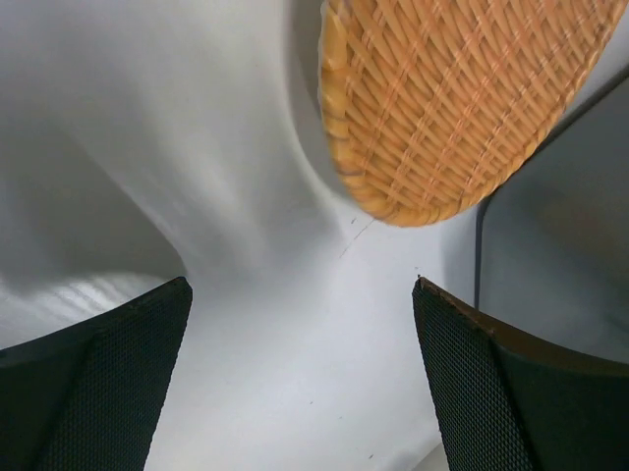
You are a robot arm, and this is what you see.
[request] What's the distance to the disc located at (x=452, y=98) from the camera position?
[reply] 17 cm.
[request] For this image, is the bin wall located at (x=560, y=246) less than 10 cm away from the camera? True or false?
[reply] False.
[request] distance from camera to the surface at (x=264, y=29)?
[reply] 11 cm.
